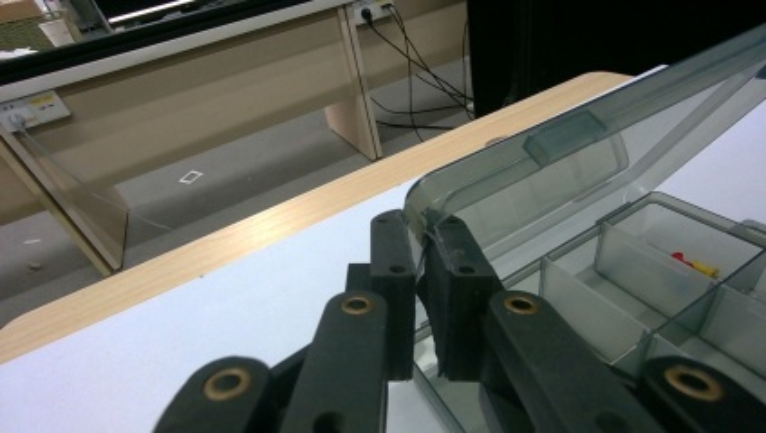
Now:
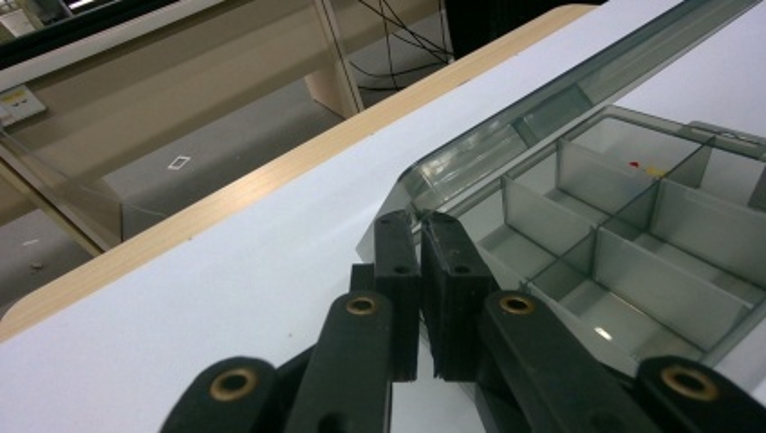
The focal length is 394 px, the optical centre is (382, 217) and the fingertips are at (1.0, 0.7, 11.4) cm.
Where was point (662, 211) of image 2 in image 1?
[716, 317]
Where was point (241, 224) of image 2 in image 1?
[256, 267]
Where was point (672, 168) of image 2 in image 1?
[732, 273]
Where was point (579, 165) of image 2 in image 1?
[619, 250]
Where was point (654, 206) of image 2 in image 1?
[709, 311]
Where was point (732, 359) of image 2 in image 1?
out of view
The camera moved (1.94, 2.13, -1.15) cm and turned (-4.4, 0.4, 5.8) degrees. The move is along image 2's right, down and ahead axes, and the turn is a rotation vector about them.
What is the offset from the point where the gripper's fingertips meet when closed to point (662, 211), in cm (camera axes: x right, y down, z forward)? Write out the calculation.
Match in image 1: (716, 317)
Lens distortion: small
Corrected for the turn = (716, 317) rotated by (4.4, -0.4, -5.8) degrees = (714, 252)
Shift in x = 714 - 662 = 52 px
Pixels from centre = 714 - 382 = 332 px
Depth = (focal length × move right - pixels from centre × move ahead) / shift = (394 × 1.94 - 332 × (-1.15)) / 52 = (764.36 - (-381.8)) / 52 = 1146.16 / 52 = 22.0 cm
Right of the camera ≈ 15.8 cm
Down from the camera ≈ -0.3 cm
Offset = (right, down, depth) - fingertips = (15.8, -0.3, 22.0) - (1.0, 0.7, 11.4) = (14.8, -1.0, 10.6) cm
Is that point where the fingertips would close? no
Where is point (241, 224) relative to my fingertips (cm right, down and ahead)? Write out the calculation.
Match in image 1: (256, 267)
Lens distortion: small
Corrected for the turn = (256, 267) rotated by (4.4, -0.4, -5.8) degrees = (258, 249)
Shift in y = 249 - 224 = 25 px
Pixels from centre = 249 - 217 = 32 px
Depth = (focal length × move down - pixels from centre × move ahead) / shift = (394 × 2.13 - 32 × (-1.15)) / 25 = (839.22 - (-36.8)) / 25 = 876.02 / 25 = 35.0 cm
Right of the camera ≈ -12.7 cm
Down from the camera ≈ 0.7 cm
Offset = (right, down, depth) - fingertips = (-12.7, 0.7, 35.0) - (1.0, 0.7, 11.4) = (-13.7, 0.0, 23.6) cm
Is that point where the fingertips would close? no
